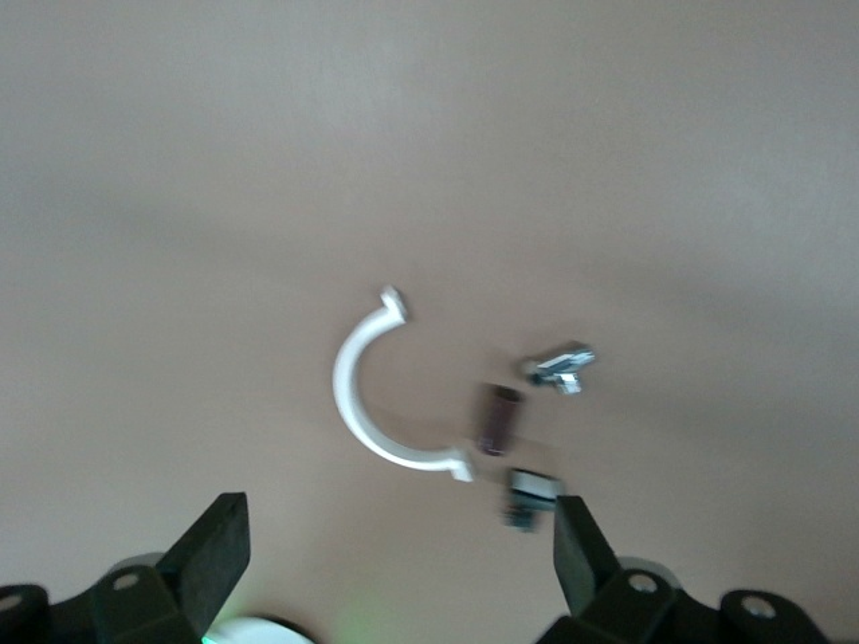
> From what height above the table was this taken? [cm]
46.3 cm
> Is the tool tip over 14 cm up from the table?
yes
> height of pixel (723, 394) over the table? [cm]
0.0 cm
